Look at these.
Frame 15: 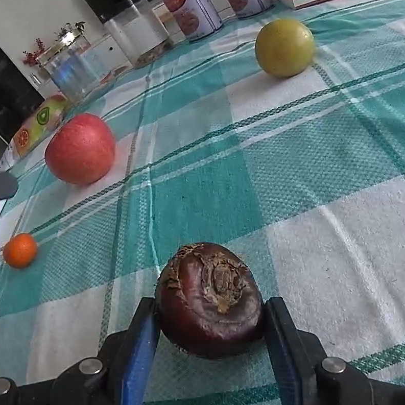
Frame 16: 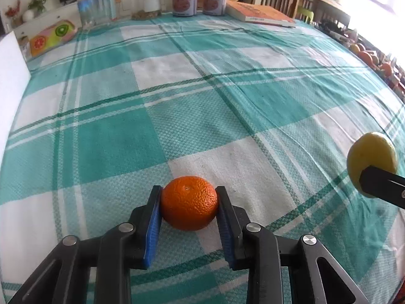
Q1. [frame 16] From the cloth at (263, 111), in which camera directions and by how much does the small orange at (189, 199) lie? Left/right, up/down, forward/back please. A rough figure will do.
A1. left by 8 cm / down by 6 cm / back by 9 cm

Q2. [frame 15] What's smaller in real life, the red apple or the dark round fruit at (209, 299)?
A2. the dark round fruit

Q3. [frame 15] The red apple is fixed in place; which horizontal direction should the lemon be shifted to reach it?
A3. left

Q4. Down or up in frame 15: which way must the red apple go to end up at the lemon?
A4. up

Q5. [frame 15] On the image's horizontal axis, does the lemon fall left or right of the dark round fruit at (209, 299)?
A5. right

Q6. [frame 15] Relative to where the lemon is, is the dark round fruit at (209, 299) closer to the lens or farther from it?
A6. closer

